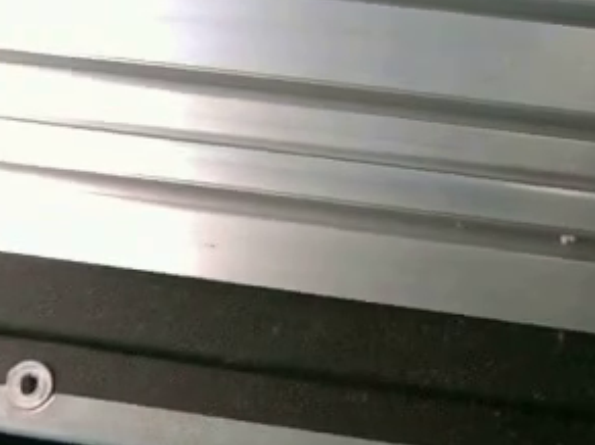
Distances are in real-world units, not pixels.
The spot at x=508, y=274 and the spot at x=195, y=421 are 19 centimeters apart.
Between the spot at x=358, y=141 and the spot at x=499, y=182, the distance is 5 centimeters.
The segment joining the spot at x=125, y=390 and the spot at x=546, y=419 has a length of 4 centimeters.
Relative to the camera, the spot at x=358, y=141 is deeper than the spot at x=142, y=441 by 19 centimeters.
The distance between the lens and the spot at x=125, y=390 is 9 centimeters.
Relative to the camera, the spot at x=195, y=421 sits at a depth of 8 centimeters.
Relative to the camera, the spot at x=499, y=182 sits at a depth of 26 centimeters.
